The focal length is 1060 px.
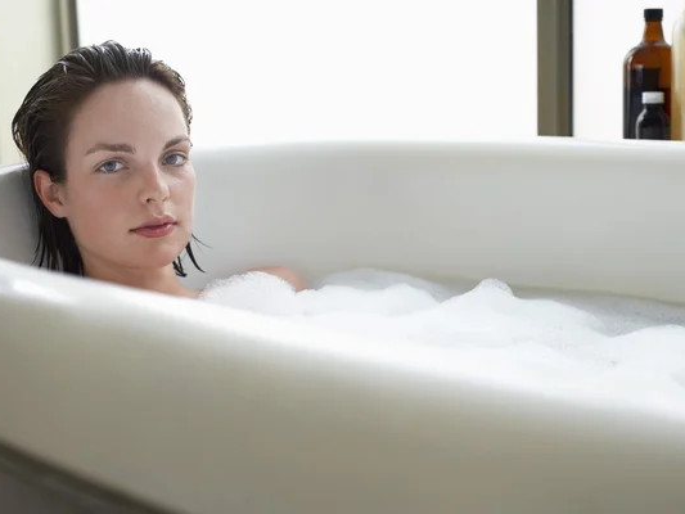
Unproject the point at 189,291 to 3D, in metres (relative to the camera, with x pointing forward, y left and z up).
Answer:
(1.55, 0.23, -0.05)

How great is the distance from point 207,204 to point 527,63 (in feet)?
3.77

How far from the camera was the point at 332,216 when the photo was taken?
1784 millimetres

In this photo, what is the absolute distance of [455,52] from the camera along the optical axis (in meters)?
2.70

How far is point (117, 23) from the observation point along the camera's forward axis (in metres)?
3.35

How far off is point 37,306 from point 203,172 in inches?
44.1

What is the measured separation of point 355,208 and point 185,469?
1282 millimetres

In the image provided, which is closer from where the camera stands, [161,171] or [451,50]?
[161,171]

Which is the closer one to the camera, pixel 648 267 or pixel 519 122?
pixel 648 267

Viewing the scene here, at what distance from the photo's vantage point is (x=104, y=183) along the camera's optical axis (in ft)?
4.37

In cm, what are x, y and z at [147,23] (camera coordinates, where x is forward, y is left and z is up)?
(329, 61, 73)

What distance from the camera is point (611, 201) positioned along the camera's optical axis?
1.61m

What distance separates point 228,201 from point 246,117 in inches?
58.6

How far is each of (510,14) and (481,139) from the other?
3.10ft

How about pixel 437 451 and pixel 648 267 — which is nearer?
pixel 437 451

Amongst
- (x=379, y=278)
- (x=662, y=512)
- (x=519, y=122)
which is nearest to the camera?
(x=662, y=512)

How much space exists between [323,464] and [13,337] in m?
0.23

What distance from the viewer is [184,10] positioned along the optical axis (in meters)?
3.23

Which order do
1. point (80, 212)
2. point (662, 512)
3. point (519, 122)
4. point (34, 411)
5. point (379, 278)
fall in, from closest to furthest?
point (662, 512)
point (34, 411)
point (80, 212)
point (379, 278)
point (519, 122)

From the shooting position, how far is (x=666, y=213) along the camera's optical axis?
1577 mm

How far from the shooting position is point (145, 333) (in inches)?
21.8

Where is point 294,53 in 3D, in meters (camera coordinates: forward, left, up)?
(3.06, 0.14, 0.59)

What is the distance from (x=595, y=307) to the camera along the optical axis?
63.0 inches
